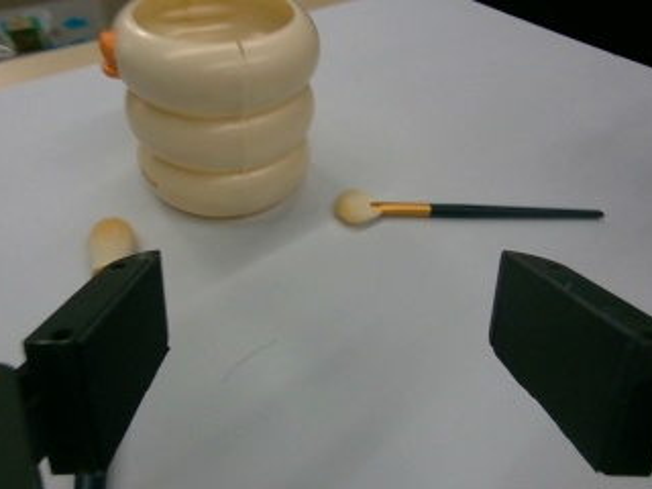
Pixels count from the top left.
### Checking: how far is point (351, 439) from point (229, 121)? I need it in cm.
14.9 cm

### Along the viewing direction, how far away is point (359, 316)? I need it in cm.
21.8 cm

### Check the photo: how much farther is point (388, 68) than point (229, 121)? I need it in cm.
20.2 cm

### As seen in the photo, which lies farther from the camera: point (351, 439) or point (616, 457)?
point (351, 439)

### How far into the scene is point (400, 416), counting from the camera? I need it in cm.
18.6 cm

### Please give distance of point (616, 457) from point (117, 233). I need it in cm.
21.8 cm

